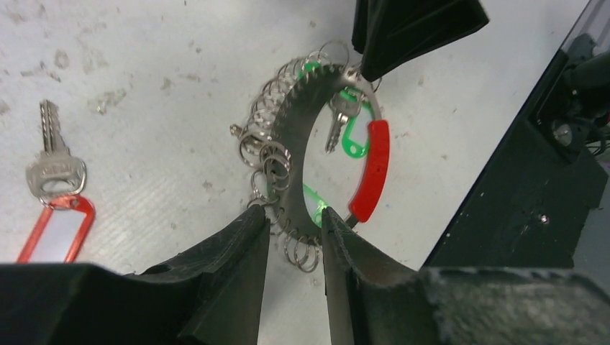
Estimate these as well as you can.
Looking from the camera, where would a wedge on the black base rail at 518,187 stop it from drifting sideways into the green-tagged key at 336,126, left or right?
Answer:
left
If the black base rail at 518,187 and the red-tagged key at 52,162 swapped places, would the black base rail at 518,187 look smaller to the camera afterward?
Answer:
no
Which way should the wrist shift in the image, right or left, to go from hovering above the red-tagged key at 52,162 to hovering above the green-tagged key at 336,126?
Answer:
right
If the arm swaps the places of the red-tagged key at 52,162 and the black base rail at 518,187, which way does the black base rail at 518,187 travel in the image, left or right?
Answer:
left
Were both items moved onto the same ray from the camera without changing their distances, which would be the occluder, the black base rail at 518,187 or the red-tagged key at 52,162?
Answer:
the red-tagged key
